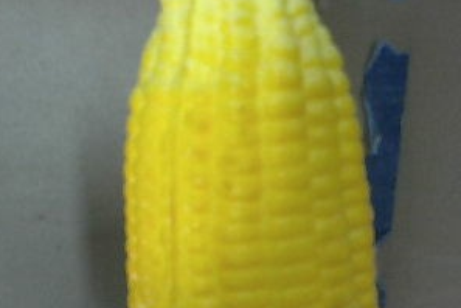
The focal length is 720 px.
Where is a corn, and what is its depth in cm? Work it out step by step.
Position in the image: (252, 234)
Opposite edges: (125, 181), (364, 169)
Size in the image = √((364 - 125)² + (181 - 169)²) = 239 px
Physical size ≈ 4.1 cm
Depth = focal length × physical size / size in the image = 720 × 4.1 / 239 = 12.4 cm
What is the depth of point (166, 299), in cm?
11.9
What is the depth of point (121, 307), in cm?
18.8
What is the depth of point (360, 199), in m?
0.123
